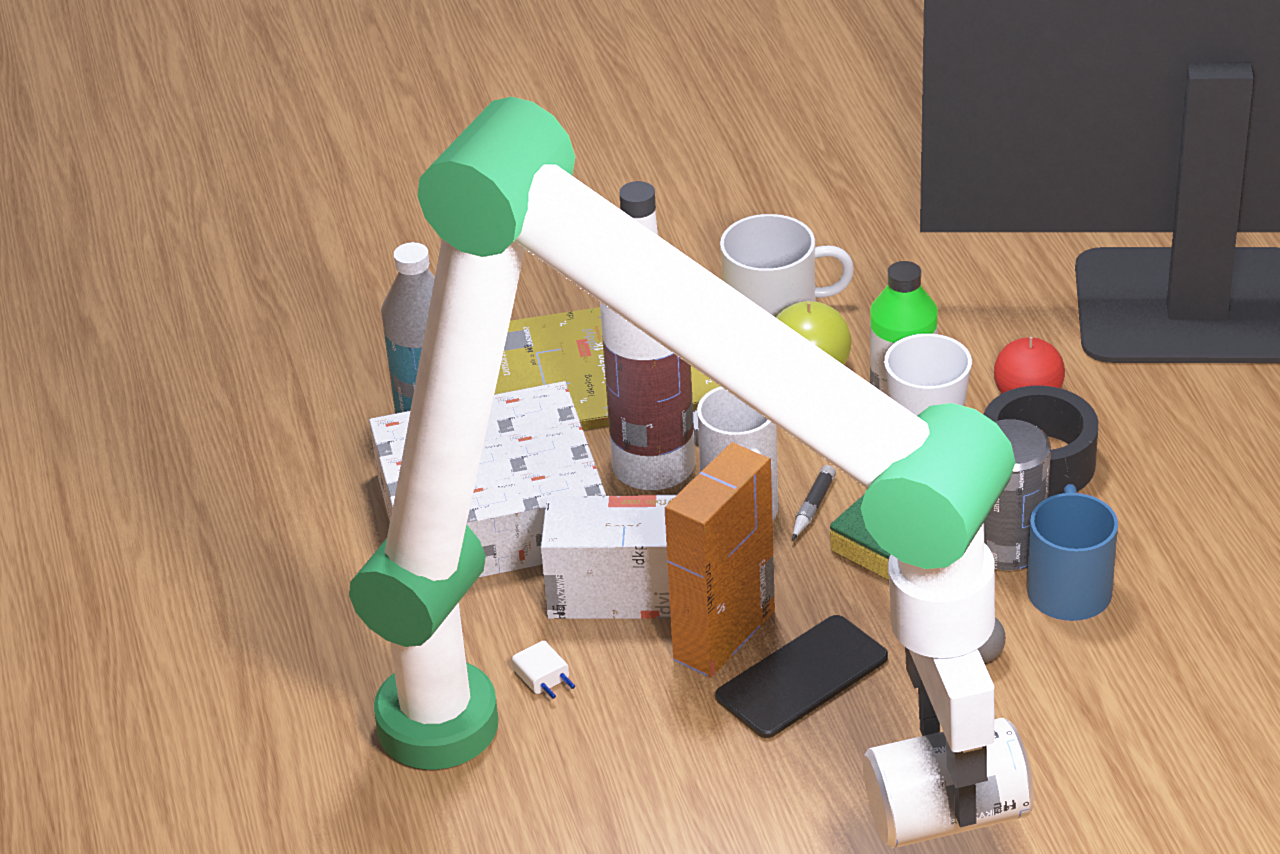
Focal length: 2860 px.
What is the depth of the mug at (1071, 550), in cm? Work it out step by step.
Actual size ≈ 10.9 cm
Edge pixels: (1066, 620), (1076, 491)
Size in pixels = √((1076 − 1066)² + (620 − 491)²) = 129 px
Depth = focal length × actual size ÷ size in pixels = 2860 × 10.9 ÷ 129 = 241.7 cm
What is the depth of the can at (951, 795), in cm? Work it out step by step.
Actual size ≈ 7.3 cm
Edge pixels: (937, 733), (960, 832)
Size in pixels = √((960 − 937)² + (832 − 733)²) = 102 px
Depth = focal length × actual size ÷ size in pixels = 2860 × 7.3 ÷ 102 = 204.7 cm
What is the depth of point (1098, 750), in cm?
229.3
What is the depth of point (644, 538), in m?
2.39
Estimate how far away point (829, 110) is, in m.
3.00
